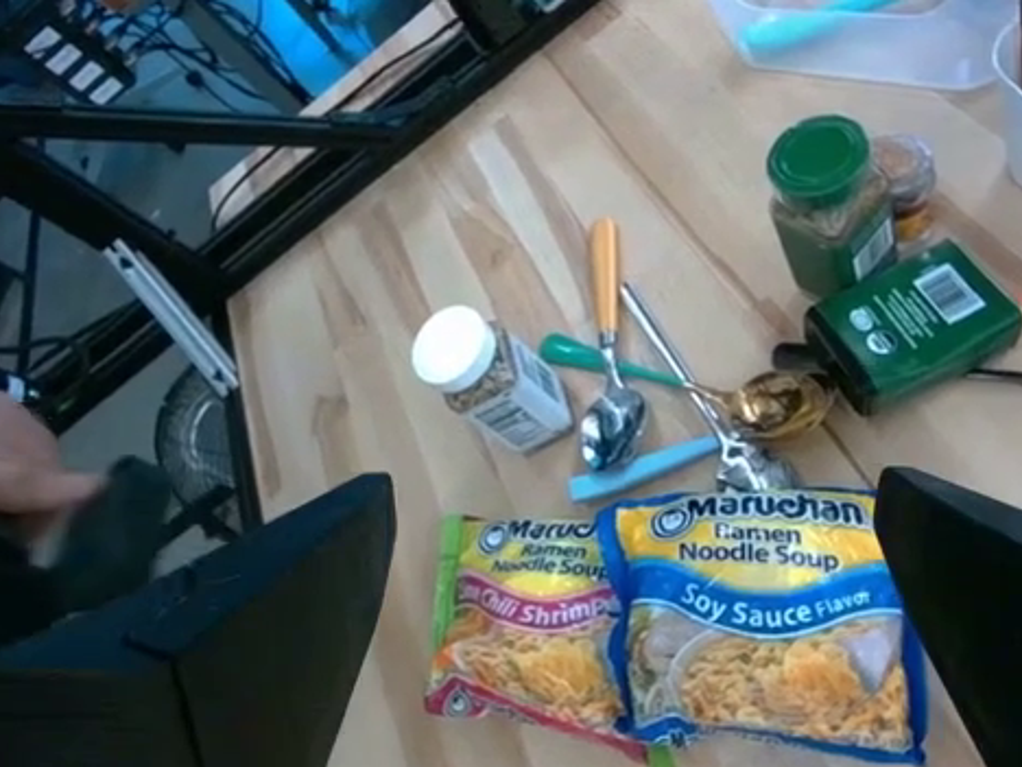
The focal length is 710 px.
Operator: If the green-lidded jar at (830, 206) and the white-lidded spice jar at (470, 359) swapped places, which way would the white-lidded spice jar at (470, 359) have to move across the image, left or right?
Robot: Right.
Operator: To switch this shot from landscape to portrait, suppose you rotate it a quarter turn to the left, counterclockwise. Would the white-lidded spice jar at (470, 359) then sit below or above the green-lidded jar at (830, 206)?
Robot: Below.
